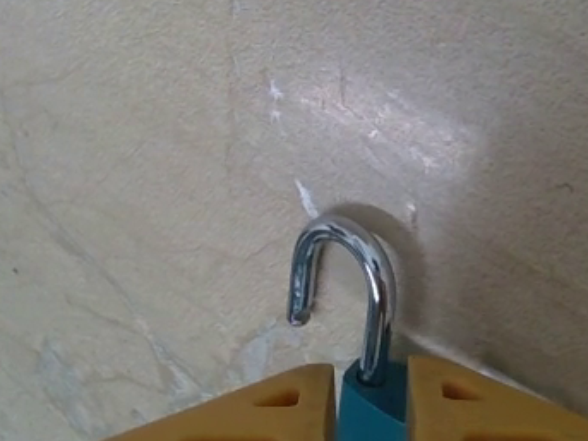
Prompt: Tell me: point (203,275) or point (391,19), which is nearer the camera?
Options: point (203,275) | point (391,19)
Response: point (391,19)

Prompt: Tell me if point (444,380) is beyond 100mm from the camera.
Options: Yes | No
Response: No

Prompt: Quick one: the padlock at (376,428) or point (496,95), which is farther out from the camera?
Options: the padlock at (376,428) | point (496,95)
Response: the padlock at (376,428)

Prompt: Point (112,421) or point (498,84), farther from camera?
Options: point (498,84) | point (112,421)
Response: point (112,421)

Prompt: Depth reading at point (110,93)?
Options: 131mm | 70mm
Response: 131mm

Prompt: Work out how far the padlock at (376,428) is from point (391,19).
Options: 128mm | 60mm
Response: 60mm

Prompt: Now find how far point (112,421) is from point (110,93).
Options: 87mm | 52mm | 145mm
Response: 87mm

Prompt: how far is point (498,84) from point (444,380) in real life
Options: 73mm | 38mm
Response: 38mm

